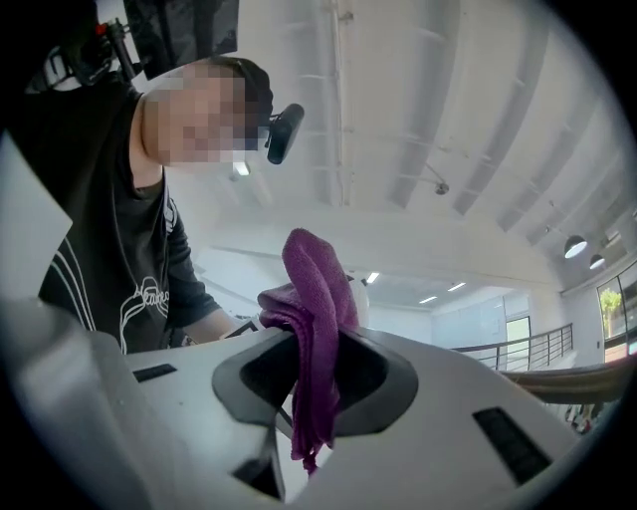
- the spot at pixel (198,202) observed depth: 280.7 cm
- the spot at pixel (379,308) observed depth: 633.3 cm
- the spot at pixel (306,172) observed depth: 262.4 cm
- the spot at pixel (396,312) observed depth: 615.1 cm
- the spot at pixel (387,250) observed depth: 262.8 cm
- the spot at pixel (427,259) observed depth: 248.3 cm
